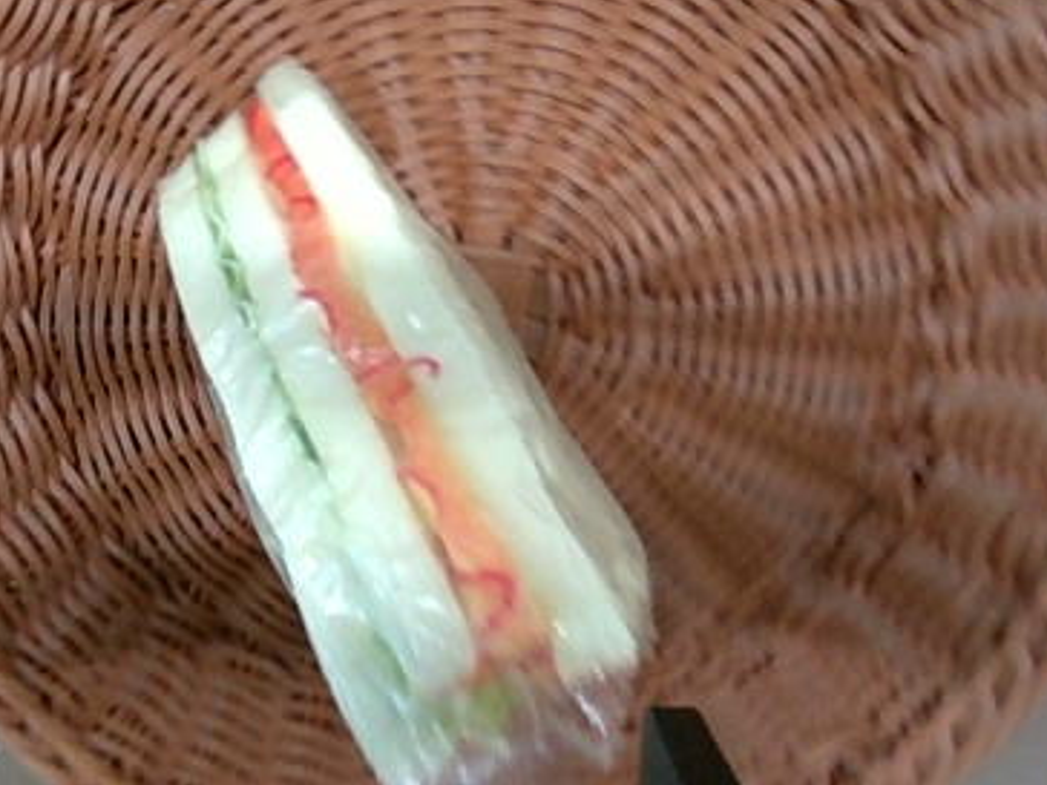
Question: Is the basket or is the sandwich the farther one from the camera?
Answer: basket

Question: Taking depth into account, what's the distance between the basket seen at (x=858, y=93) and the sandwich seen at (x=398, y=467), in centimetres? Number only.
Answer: 14.7

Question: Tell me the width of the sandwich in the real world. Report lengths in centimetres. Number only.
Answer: 5.8

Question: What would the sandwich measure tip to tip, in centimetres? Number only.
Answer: 13.9

